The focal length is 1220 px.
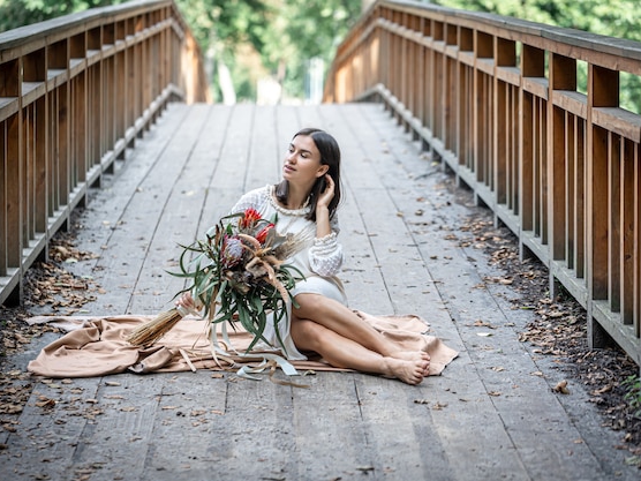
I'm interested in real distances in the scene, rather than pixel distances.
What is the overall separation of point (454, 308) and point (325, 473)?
222 cm

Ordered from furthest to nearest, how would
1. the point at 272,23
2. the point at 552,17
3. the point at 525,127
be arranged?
1. the point at 272,23
2. the point at 552,17
3. the point at 525,127

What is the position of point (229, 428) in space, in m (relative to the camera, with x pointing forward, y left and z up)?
(4.13, 0.31, -0.64)

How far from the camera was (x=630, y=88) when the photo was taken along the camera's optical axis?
15569mm

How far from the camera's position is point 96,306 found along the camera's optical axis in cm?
582

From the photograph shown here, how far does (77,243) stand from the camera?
7.06 meters

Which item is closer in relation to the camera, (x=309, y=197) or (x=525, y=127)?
(x=309, y=197)

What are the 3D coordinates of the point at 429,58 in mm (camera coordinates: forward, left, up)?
(10492, -937, 1567)

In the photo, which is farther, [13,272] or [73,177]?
[73,177]

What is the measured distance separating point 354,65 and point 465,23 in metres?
11.1

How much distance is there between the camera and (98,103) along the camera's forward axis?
8567 millimetres

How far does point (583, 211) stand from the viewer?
549 cm

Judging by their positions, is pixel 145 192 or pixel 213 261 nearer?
pixel 213 261

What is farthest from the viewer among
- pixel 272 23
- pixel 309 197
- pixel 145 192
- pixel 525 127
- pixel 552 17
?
pixel 272 23

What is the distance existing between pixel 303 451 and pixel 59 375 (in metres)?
1.24

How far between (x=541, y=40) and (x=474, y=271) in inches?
51.1

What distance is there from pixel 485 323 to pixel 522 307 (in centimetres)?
33

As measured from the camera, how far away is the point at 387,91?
539 inches

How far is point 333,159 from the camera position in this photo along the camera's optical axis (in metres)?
5.11

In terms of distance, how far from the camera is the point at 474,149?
8188 mm

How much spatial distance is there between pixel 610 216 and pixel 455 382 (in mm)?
905

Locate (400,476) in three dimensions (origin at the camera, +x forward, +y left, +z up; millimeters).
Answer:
(3680, -242, -713)

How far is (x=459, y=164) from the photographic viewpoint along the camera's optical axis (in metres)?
8.77
